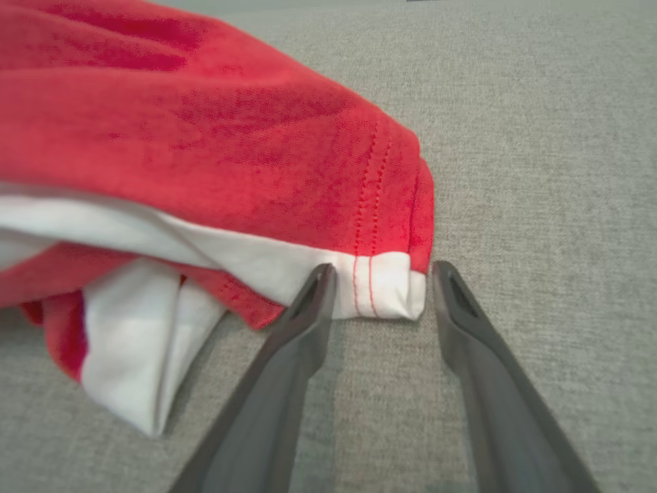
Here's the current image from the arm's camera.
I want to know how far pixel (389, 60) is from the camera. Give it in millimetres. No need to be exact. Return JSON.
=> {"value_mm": 189}
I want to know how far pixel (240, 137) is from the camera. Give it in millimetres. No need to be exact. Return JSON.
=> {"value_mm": 89}
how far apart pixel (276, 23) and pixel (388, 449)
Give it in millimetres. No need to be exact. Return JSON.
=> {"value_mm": 287}
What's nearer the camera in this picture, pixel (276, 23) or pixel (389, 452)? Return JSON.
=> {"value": "pixel (389, 452)"}
